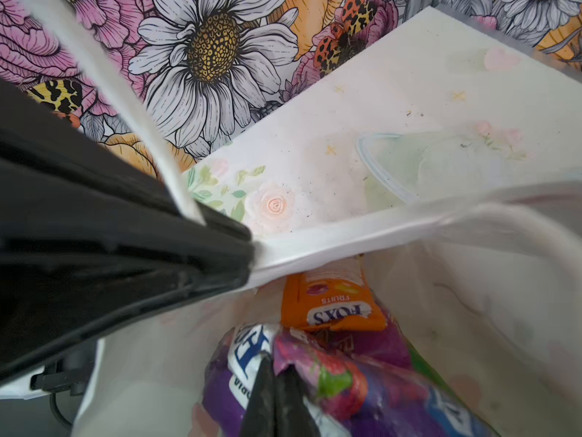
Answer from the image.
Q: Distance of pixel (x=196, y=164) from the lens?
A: Roughly 49.3 cm from the viewpoint.
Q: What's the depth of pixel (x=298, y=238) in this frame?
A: Around 6.7 cm.
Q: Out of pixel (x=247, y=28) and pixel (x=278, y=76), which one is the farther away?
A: Pixel (x=278, y=76) is further.
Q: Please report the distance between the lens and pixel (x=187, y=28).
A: Around 37.5 cm.
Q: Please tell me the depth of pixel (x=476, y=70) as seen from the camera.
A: Approximately 45.0 cm.
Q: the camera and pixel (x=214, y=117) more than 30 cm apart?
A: yep
